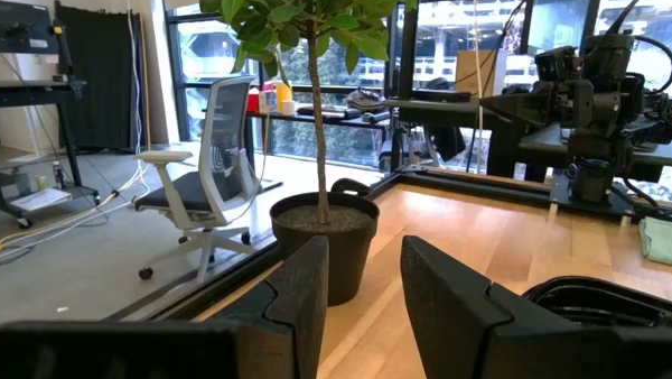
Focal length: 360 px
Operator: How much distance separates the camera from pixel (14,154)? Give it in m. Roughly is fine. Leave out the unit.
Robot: 3.65
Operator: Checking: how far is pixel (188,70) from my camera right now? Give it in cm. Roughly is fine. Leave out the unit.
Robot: 424
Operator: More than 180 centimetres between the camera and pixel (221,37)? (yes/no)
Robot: yes
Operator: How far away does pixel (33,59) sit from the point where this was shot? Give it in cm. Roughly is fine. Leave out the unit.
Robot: 297
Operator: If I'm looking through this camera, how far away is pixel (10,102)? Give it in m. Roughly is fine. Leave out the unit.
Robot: 2.59
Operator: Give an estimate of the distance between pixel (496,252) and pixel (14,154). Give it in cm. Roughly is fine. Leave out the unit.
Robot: 474
